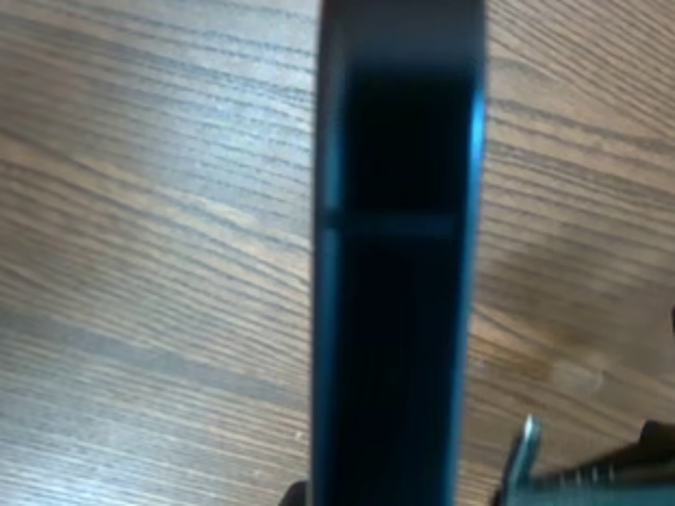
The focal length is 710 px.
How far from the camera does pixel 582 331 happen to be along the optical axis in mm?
394

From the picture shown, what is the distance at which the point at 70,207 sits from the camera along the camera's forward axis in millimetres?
299

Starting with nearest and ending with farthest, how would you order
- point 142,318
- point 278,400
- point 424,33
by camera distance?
point 424,33 < point 142,318 < point 278,400

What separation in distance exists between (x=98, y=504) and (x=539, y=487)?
0.663ft

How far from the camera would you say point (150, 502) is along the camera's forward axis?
1.107 ft

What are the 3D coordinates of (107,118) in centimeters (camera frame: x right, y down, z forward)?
(-9.6, -5.6, 29.7)

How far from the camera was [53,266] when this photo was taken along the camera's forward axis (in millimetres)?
302

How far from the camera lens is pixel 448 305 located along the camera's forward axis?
5.1cm

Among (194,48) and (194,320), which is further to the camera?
(194,320)

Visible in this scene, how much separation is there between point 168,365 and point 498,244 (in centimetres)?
17.5

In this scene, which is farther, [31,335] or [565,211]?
[565,211]

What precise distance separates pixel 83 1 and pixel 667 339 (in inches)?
14.08

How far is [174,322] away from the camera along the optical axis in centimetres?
32.3

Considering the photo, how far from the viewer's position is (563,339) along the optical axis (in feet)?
1.281

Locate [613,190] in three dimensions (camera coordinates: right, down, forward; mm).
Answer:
(149, -34, 380)

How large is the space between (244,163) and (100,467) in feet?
0.511

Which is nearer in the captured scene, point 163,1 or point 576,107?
point 163,1

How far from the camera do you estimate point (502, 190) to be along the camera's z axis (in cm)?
36.0

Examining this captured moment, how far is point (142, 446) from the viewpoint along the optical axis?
33.1 cm

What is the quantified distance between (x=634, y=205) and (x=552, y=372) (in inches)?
4.06

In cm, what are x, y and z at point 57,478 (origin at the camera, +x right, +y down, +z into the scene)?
(-12.8, 10.4, 32.2)

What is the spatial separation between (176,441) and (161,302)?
69mm

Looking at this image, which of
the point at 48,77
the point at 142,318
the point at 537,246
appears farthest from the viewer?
the point at 537,246
